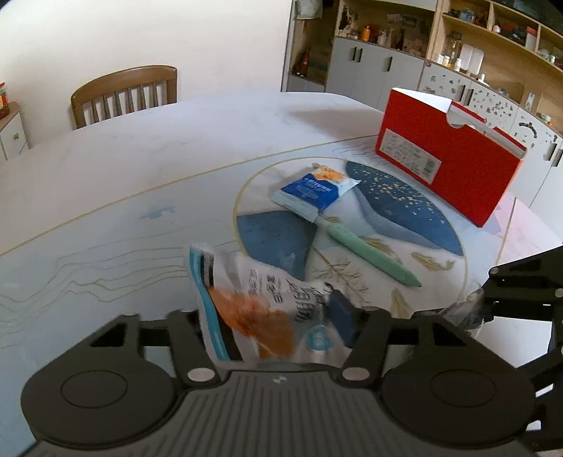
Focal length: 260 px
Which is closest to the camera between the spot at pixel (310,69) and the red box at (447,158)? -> The red box at (447,158).
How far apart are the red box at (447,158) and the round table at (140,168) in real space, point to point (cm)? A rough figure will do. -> 39 centimetres.
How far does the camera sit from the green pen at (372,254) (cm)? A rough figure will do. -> 21 centimetres.
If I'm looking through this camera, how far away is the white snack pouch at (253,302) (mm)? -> 134 millimetres.
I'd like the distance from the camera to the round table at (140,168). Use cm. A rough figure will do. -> 27 centimetres.
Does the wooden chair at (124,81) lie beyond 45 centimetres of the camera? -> Yep.
